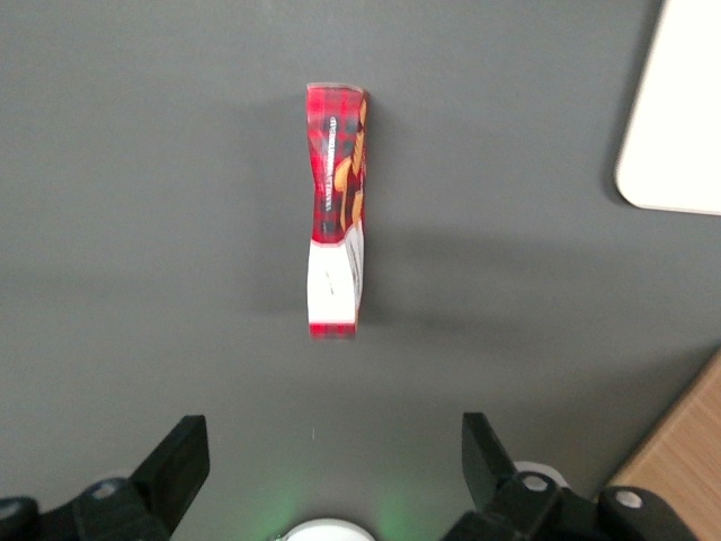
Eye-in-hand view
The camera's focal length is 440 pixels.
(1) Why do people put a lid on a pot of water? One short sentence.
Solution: A lid traps heat so the water boils faster.
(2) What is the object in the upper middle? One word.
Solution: Packet
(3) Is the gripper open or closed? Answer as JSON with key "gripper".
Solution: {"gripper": "open"}
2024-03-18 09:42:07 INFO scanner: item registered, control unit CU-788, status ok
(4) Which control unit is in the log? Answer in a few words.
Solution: Control unit CU-788
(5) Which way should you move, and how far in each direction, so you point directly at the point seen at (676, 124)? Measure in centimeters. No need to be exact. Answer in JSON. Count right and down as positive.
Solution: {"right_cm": 31, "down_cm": -15}
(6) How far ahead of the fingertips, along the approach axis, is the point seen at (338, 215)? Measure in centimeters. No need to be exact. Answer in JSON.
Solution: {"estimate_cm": 21}
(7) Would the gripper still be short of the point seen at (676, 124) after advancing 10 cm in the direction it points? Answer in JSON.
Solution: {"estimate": true}
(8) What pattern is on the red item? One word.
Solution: Plaid
